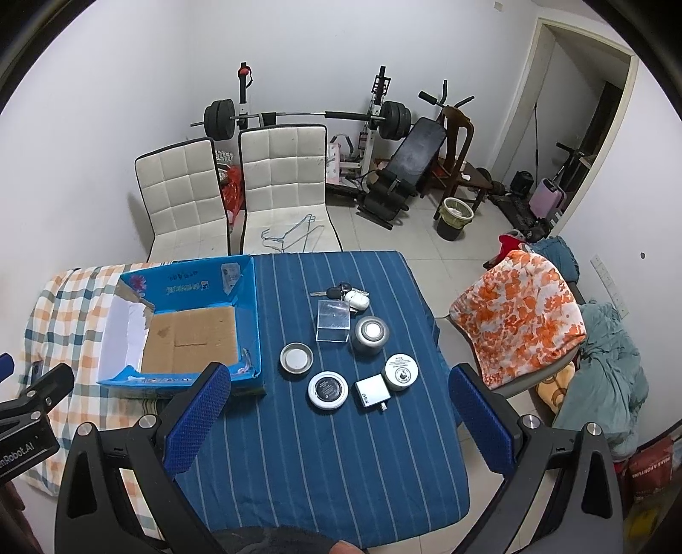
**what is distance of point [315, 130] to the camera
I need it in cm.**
Approximately 99.3 cm.

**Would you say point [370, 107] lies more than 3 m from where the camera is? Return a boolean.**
False

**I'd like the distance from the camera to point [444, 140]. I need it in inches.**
Approximately 64.8 in.

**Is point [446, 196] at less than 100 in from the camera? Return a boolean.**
True

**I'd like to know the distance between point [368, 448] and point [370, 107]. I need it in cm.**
Approximately 207.9 cm.

